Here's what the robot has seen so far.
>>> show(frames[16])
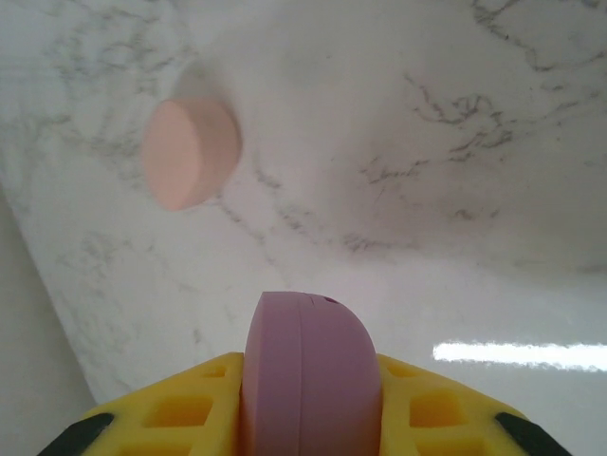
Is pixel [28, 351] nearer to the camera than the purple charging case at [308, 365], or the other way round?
the purple charging case at [308, 365]

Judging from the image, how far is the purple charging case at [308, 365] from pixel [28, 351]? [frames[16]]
about 728 mm

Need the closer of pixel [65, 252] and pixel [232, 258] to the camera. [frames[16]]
pixel [232, 258]

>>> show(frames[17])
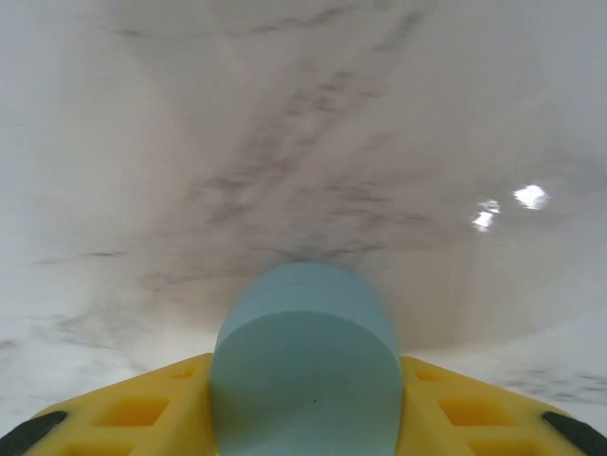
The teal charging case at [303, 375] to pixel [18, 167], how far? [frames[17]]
about 85 mm

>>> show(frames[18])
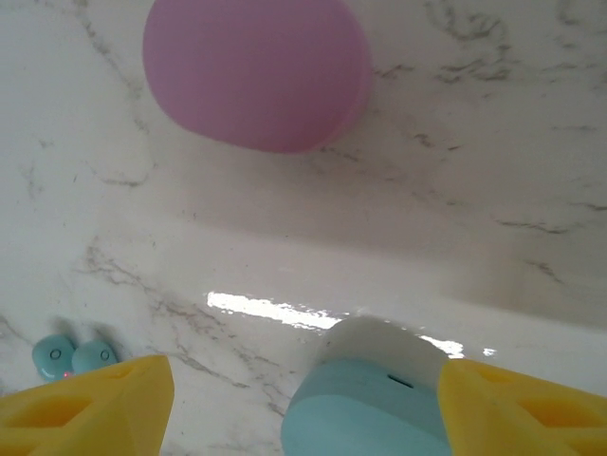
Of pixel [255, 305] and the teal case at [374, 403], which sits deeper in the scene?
pixel [255, 305]

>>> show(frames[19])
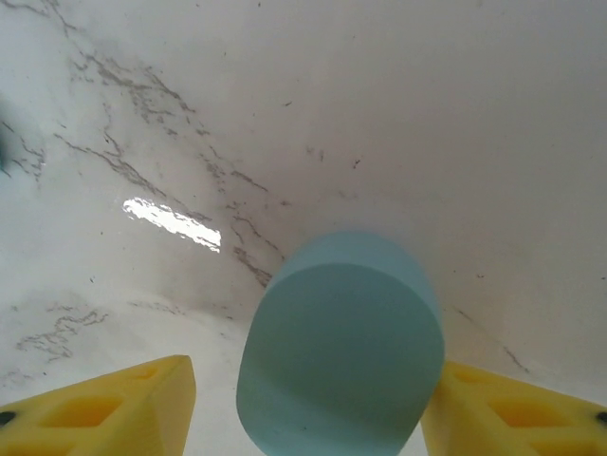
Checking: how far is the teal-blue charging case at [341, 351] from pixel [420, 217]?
about 36 mm

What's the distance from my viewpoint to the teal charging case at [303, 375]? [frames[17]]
about 75 mm

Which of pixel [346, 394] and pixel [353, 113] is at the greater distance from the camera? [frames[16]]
pixel [353, 113]

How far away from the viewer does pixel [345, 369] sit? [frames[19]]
about 78 mm

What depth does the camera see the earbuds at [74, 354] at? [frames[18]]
about 154 mm

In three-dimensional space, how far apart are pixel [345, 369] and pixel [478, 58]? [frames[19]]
about 69 mm

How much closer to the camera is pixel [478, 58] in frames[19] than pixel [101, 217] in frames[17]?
21 mm

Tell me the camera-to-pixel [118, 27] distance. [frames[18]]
about 122 mm

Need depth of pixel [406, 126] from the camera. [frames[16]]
about 113 mm

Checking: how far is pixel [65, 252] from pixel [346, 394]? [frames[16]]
about 470 mm

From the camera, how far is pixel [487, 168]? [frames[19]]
about 80 mm

